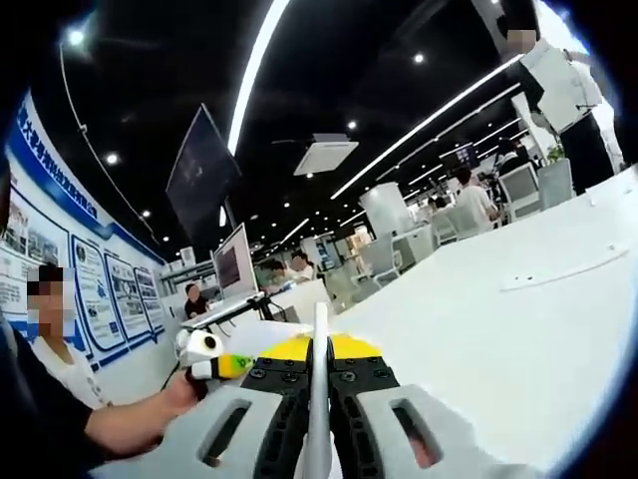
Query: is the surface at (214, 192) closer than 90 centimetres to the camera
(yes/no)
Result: Yes.
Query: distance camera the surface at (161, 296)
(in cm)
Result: Approx. 341.6 centimetres.
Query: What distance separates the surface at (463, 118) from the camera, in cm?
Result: Approx. 353.0 centimetres.
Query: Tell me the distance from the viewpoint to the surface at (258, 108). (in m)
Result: Approx. 2.123 metres.
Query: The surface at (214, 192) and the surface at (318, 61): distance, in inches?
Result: Approx. 84.7 inches.
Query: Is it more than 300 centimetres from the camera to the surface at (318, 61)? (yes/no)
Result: No.
